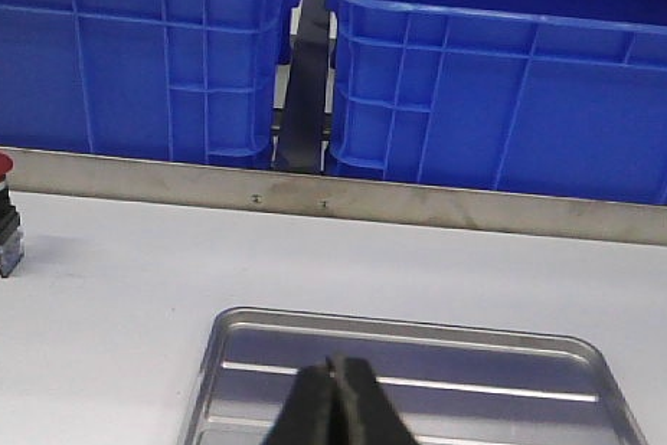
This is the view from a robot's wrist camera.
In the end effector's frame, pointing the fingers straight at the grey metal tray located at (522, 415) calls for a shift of 4.2 inches right and 6.5 inches down.
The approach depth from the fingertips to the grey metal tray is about 9.1 inches.
